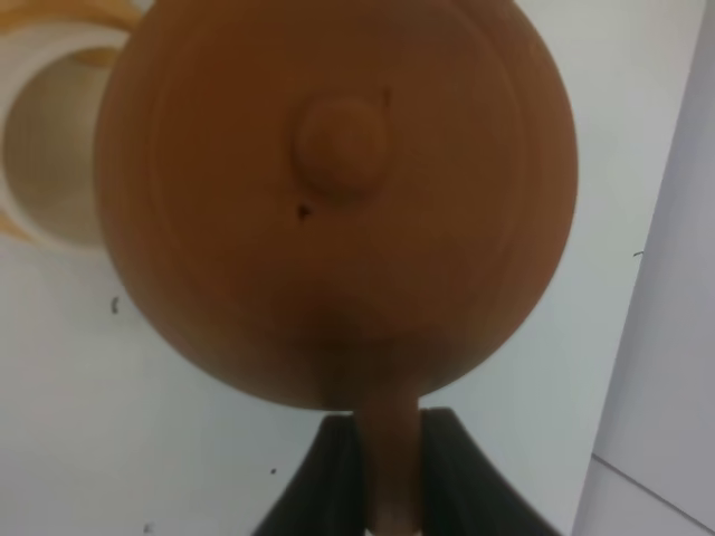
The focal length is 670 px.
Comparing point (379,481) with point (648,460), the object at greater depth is point (648,460).
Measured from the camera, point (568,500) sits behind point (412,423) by 42 cm.
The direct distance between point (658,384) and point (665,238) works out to 11 cm.
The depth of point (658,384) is 49 cm.
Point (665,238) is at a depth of 46 cm.
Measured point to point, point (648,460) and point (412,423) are 47 cm apart.
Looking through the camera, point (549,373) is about 44 cm away.
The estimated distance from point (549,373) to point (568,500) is 15 cm.
